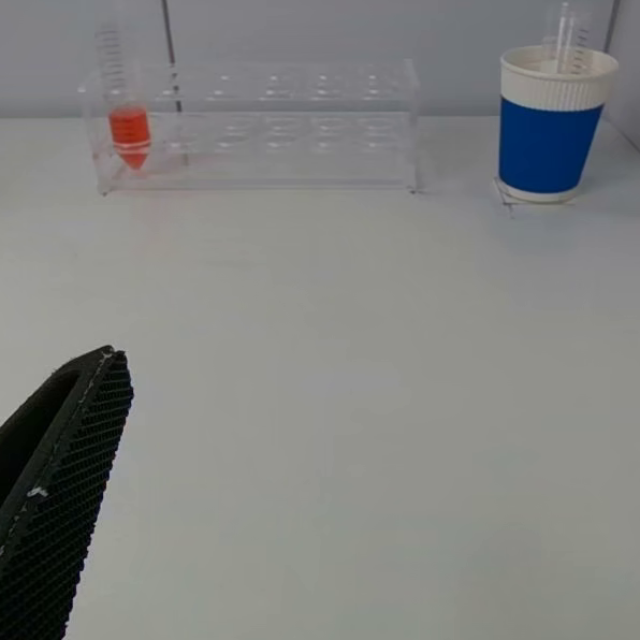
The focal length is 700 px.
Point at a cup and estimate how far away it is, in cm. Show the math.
Position in the image: (552, 101)
Edges: (548, 202), (558, 73)
Size in the image = √((558 - 548)² + (202 - 73)²) = 129 px
Real size ≈ 8.7 cm
Distance = focal length · real size / size in the image = 700 · 8.7 / 129 = 47.2 cm
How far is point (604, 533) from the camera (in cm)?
27.1
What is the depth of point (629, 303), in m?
0.40
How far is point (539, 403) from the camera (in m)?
0.33
